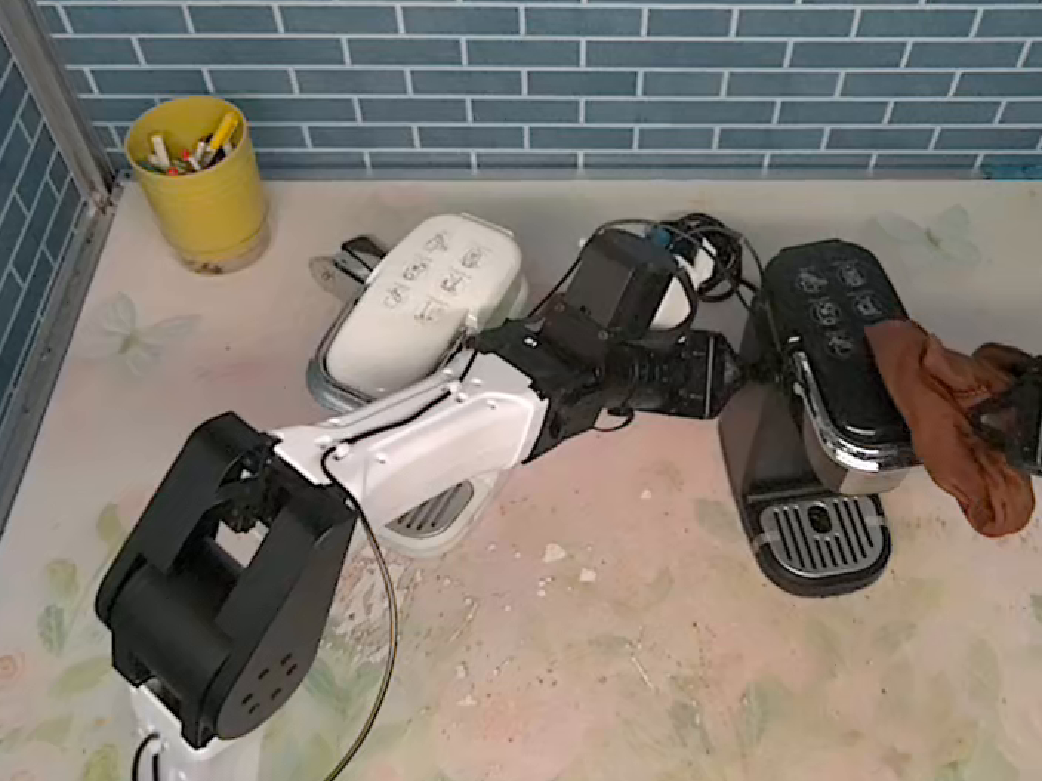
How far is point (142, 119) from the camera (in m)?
1.067
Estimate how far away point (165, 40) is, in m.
1.134
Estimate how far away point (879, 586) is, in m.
0.922
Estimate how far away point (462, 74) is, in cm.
116.8
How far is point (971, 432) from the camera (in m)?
0.697
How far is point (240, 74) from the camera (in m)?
1.168
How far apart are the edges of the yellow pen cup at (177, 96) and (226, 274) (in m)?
0.184
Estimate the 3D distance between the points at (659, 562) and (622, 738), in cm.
15.1
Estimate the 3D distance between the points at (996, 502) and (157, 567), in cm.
48.5
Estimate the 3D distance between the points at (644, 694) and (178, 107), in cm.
70.4
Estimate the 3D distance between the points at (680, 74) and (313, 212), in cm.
43.1
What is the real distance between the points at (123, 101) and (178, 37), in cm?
11.5
